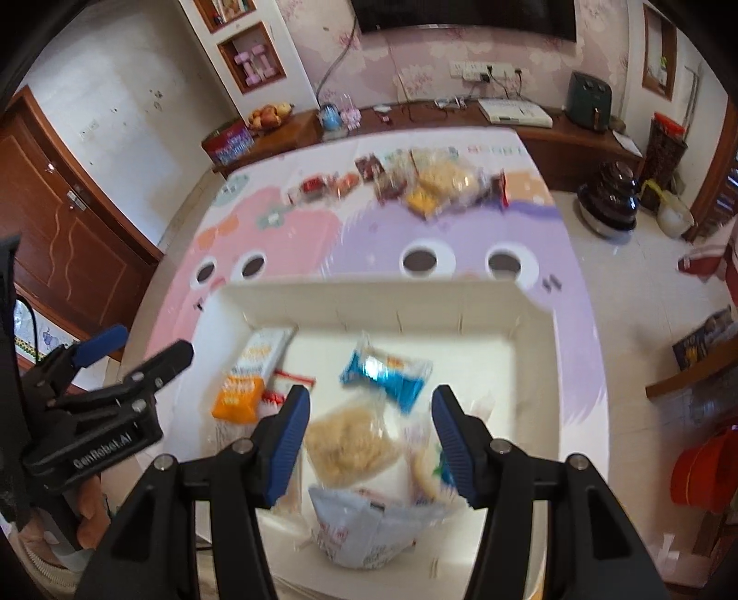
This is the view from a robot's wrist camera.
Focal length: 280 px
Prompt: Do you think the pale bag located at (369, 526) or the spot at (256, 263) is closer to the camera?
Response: pale bag located at (369, 526)

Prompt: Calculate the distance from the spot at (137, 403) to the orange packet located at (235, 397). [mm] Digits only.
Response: 147

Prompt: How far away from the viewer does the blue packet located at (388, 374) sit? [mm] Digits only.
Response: 247

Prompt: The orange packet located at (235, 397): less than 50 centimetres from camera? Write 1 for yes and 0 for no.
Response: 1

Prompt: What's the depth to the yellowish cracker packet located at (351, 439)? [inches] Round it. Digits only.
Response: 9

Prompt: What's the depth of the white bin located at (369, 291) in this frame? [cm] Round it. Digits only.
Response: 23

